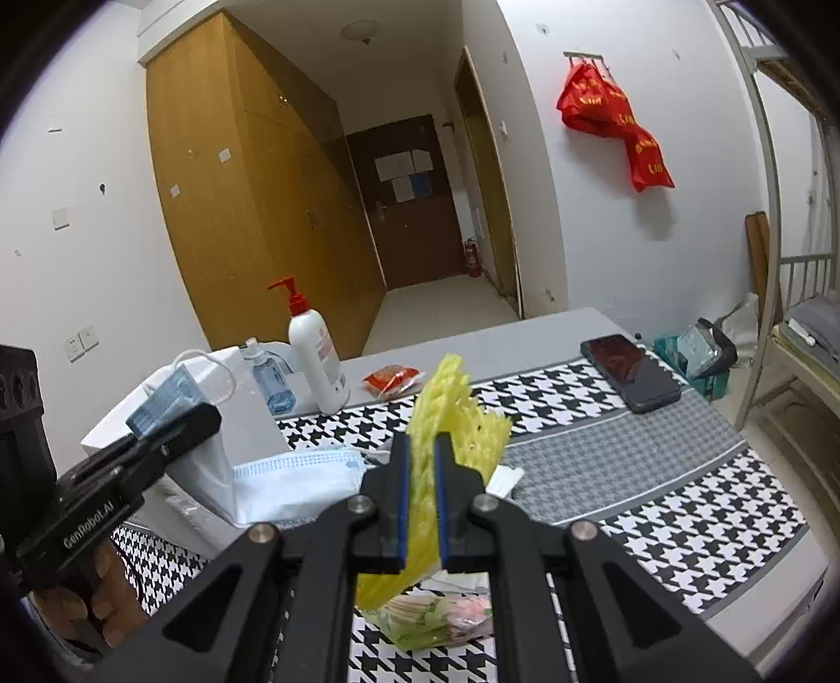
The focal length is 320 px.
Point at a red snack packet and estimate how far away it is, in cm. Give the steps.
Location: (389, 380)
Edge pixels: (370, 391), (414, 368)
Apparent span = √((414 − 370)² + (391 − 368)²) = 50 px
Real span ≈ 7.2 cm
Distance = focal length × real span / apparent span = 320 × 7.2 / 50 = 46.1 cm
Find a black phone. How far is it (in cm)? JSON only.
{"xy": [640, 380], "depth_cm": 31.9}
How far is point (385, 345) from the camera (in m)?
2.52
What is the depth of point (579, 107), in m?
0.81
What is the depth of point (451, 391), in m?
0.13
